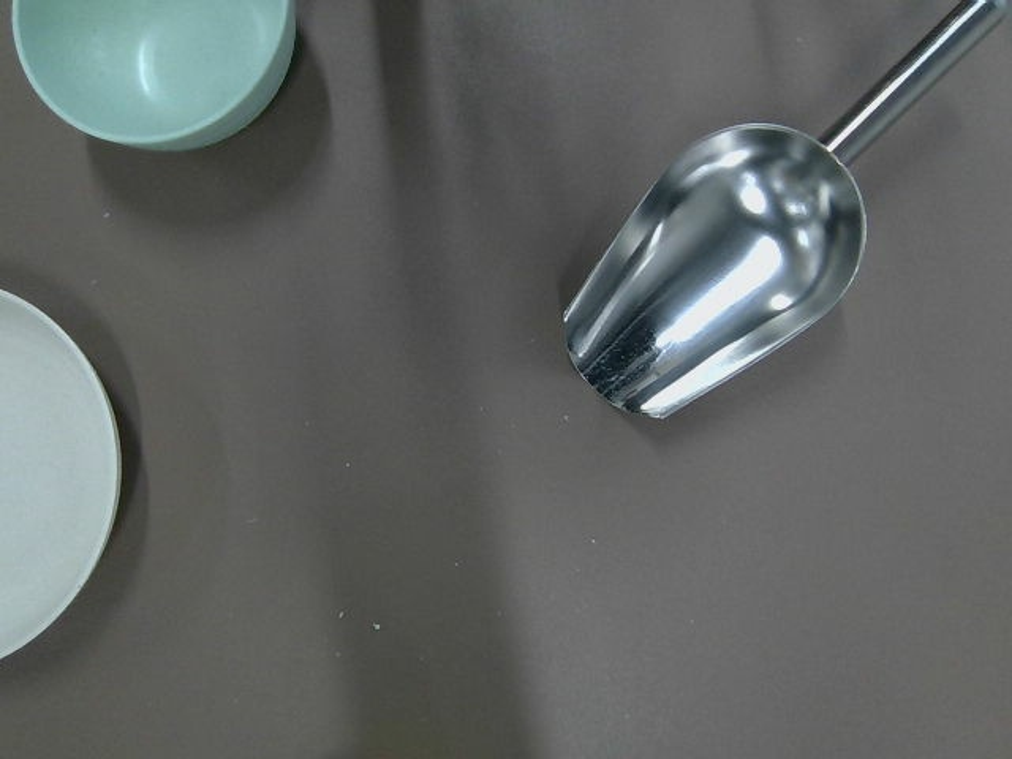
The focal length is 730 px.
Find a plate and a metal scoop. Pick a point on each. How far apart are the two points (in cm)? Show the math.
Plate: at (48, 475), depth ≈ 38.5 cm
Metal scoop: at (720, 268), depth ≈ 34.6 cm
Difference in the image plane ≈ 35.8 cm
Depth difference = 38.5 - 34.6 = 3.9 cm
Distance = √(difference in the image plane² + depth difference²) = √(35.8² + 3.9²) = 36.0 cm
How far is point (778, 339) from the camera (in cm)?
33.8
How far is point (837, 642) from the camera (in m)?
0.355
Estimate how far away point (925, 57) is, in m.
0.313
